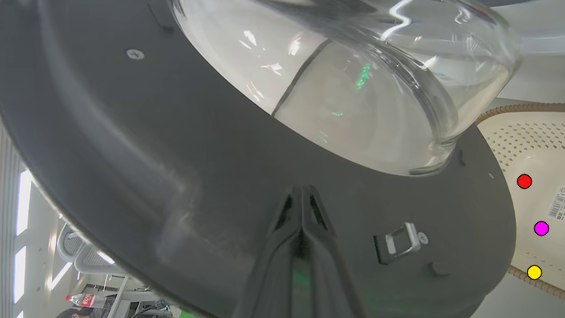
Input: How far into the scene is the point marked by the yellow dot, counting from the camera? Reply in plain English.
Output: 30.9 cm, roughly.
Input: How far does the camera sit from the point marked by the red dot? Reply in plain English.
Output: Roughly 36.8 cm.
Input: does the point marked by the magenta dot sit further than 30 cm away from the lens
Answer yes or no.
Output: Yes.
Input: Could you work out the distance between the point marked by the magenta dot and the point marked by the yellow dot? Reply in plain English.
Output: Roughly 10.8 cm in a straight line.
